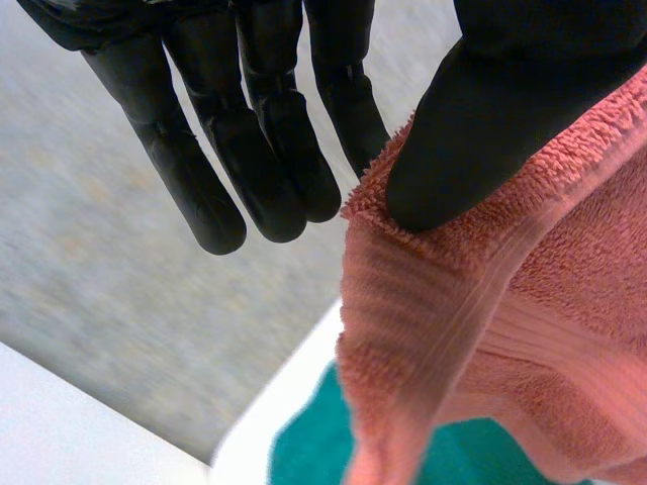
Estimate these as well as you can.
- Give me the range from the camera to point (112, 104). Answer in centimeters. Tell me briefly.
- Point (112, 104) has a depth from the camera of 60.7 cm.
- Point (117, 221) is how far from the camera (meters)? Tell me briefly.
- Point (117, 221) sits 0.630 m from the camera.
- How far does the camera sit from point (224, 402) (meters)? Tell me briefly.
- The estimated depth of point (224, 402) from the camera is 0.718 m.
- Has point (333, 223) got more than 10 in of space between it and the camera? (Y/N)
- Y
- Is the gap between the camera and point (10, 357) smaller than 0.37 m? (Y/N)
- N
